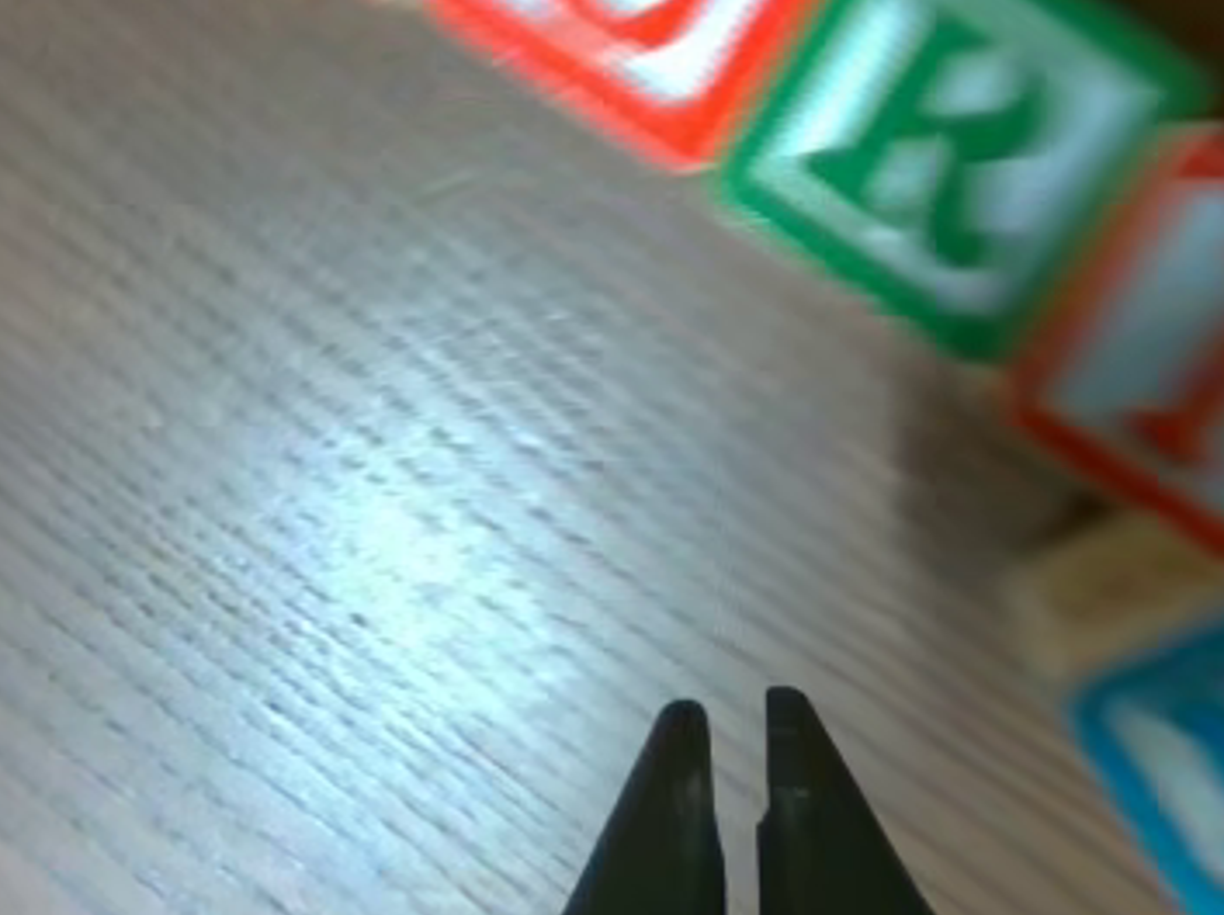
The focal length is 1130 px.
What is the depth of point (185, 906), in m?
0.159
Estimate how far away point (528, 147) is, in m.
0.129
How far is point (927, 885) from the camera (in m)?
0.141
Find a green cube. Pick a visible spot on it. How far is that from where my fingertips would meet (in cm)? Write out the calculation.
Where the fingertips would meet: at (700, 792), depth ≈ 9.5 cm
Green cube: at (972, 102), depth ≈ 9.2 cm
Ahead = object depth − fingertip depth = 9.2 − 9.5 = -0.3 cm
Right of the fingertips ≈ 2.2 cm
Down from the fingertips ≈ -5.8 cm
Total distance = √(ahead² + right² + down²) = √((-0.3)² + 2.2² + (-5.8)²) = 6.2 cm
